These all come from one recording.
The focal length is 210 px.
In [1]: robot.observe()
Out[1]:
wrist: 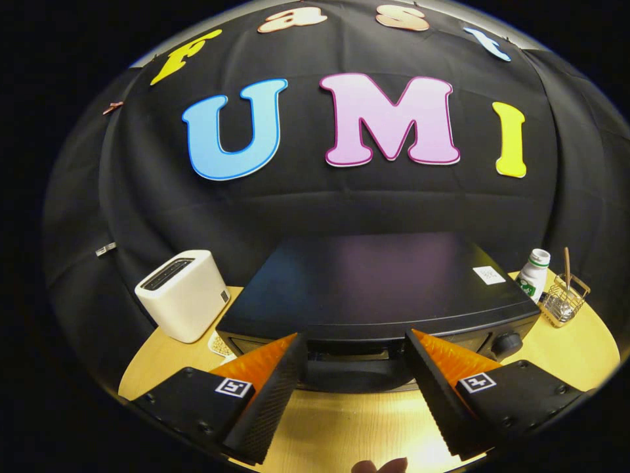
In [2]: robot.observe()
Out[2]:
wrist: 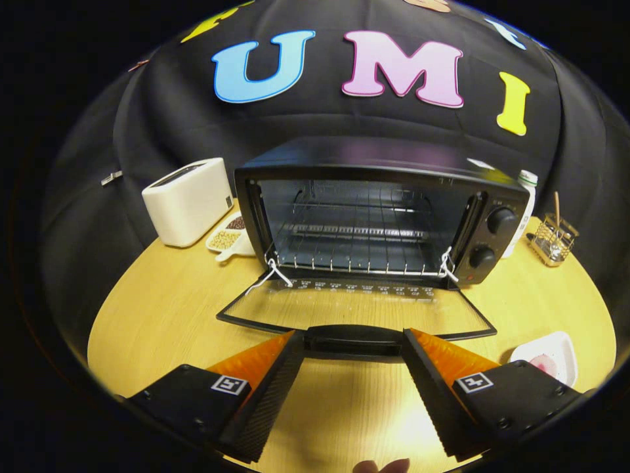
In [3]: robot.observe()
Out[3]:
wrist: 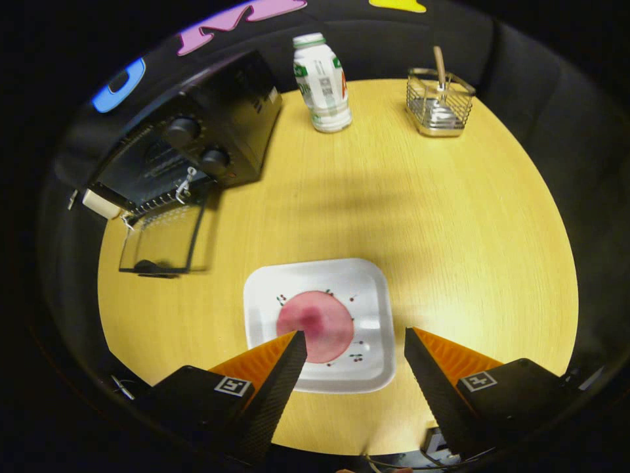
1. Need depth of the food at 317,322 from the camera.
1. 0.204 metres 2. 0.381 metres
1.
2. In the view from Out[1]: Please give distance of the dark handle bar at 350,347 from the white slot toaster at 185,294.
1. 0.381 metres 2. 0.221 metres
1.
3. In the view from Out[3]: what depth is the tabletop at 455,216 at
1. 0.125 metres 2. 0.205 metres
2.
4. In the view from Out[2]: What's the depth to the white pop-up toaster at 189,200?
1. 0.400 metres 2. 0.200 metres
1.
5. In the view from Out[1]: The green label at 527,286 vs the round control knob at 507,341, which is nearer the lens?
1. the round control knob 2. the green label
1.
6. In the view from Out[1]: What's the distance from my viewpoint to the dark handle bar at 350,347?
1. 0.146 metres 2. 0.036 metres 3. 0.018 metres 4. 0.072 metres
1.
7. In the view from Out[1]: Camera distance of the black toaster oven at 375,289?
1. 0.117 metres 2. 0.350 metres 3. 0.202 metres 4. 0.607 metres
3.
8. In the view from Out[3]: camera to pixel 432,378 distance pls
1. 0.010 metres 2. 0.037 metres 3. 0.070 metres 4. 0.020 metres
3.
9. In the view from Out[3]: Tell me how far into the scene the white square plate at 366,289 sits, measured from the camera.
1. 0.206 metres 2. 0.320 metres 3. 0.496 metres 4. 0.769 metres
1.
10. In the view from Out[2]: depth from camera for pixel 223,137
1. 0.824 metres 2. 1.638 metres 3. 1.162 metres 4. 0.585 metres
4.
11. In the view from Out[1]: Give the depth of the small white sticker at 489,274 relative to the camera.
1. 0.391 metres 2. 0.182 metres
2.
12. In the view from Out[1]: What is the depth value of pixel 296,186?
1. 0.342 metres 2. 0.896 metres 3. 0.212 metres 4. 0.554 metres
4.
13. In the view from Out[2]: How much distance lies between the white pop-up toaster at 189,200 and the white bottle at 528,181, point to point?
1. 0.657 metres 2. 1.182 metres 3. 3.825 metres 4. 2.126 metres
1.
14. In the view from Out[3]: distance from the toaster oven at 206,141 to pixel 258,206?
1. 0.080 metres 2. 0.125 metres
2.
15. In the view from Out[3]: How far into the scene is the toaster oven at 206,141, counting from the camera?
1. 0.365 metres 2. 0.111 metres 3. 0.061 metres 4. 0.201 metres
4.
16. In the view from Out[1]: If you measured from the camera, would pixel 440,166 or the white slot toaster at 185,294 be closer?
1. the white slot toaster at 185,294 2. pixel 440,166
1.
